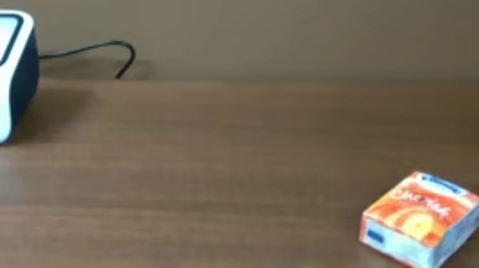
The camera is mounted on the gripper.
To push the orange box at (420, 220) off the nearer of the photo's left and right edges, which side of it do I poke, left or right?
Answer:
left
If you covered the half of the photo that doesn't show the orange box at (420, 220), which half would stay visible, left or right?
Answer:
right
